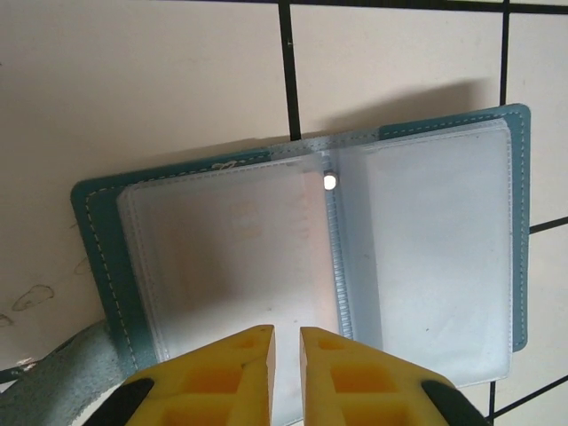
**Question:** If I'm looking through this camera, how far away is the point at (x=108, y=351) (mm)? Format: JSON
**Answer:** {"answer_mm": 103}

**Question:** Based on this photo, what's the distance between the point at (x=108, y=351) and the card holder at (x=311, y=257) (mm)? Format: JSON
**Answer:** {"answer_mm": 68}

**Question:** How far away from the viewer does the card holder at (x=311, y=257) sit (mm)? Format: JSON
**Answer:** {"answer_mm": 119}

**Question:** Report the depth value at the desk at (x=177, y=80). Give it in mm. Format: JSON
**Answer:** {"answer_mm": 102}

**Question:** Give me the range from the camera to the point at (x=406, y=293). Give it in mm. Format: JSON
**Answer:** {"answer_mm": 120}

